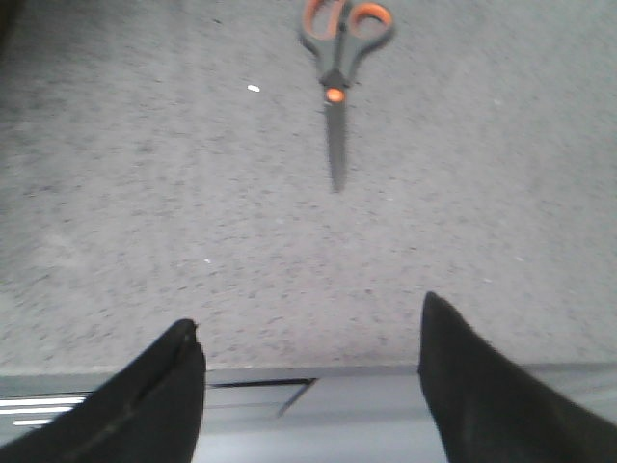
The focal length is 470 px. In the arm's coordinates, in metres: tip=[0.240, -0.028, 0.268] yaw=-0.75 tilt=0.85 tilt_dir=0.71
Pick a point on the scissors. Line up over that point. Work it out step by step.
Scissors: at (339, 48)
Where the gripper would land: (282, 417)
Error right in the picture ≈ 0.042 m
Error up in the picture ≈ 0.273 m
Picture right, in the arm's axes = (cos(yaw), sin(yaw)) = (cos(-0.75), sin(-0.75)) = (0.732, -0.682)
Picture up, in the arm's axes = (-sin(yaw), cos(yaw)) = (0.682, 0.732)
Move = error right * picture right + error up * picture up = 0.042 * (0.732, -0.682) + 0.273 * (0.682, 0.732) = (0.217, 0.171) m
Goal = tip + move = (0.240, -0.028) + (0.217, 0.171) = (0.457, 0.143) m
Distance to move = sqrt(0.217^2 + 0.171^2) = 0.276 m
Lined up before the move (within 0.02 m)? 0.276 >= 0.02, so no
